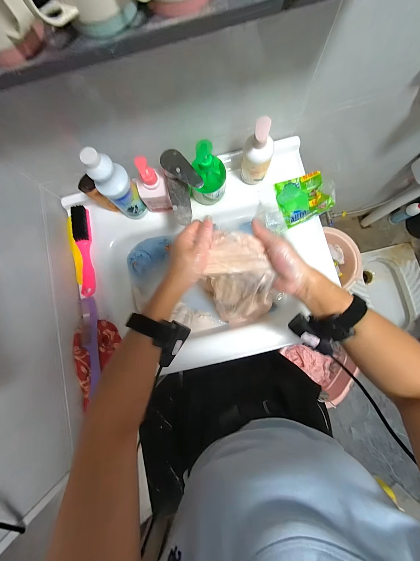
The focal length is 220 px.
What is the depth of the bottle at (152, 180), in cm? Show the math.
Edge pixels: (142, 156), (159, 211)
Real size parallel to the image plane ≈ 12.4 cm
Size in the image = √((159 - 142)² + (211 - 156)²) = 58 px
Distance = focal length × real size / size in the image = 220 × 12.4 / 58 = 47.0 cm
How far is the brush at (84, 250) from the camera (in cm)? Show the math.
Edge pixels: (78, 205), (89, 297)
Real size parallel to the image plane ≈ 22.6 cm
Size in the image = √((89 - 78)² + (297 - 205)²) = 93 px
Distance = focal length × real size / size in the image = 220 × 22.6 / 93 = 53.5 cm
